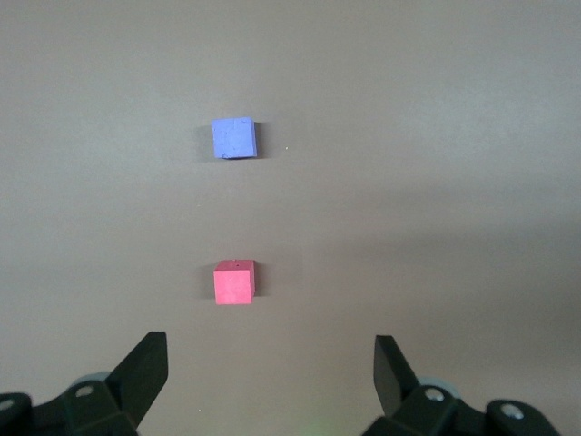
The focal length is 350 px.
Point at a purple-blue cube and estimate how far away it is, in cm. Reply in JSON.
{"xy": [234, 138], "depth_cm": 54.7}
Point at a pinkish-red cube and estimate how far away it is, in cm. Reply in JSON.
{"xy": [232, 274], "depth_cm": 58.2}
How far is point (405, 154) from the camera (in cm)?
60.9
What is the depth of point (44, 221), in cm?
62.4
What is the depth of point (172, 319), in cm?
65.6
